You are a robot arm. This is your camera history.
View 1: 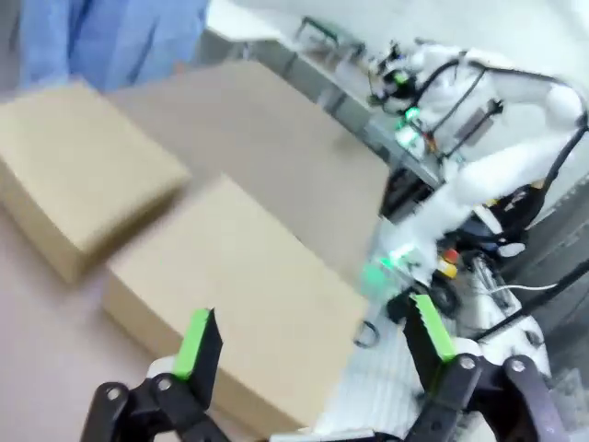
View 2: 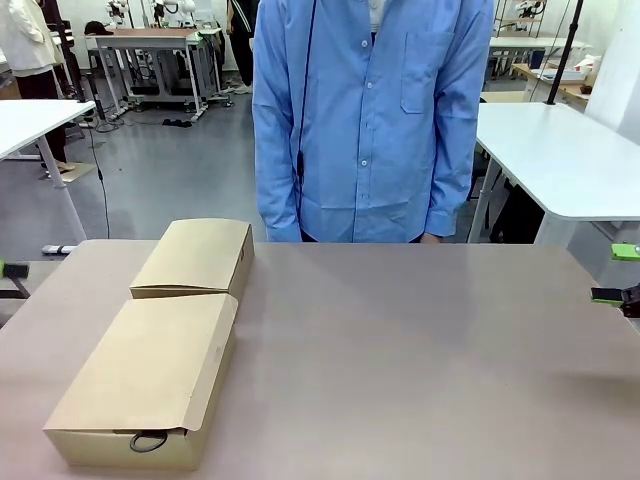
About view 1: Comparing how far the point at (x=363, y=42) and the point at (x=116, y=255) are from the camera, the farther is the point at (x=363, y=42).
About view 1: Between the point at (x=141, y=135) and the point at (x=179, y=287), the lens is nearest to the point at (x=179, y=287).
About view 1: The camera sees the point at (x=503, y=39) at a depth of 91.7 inches.
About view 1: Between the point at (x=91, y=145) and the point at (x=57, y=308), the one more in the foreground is the point at (x=57, y=308).
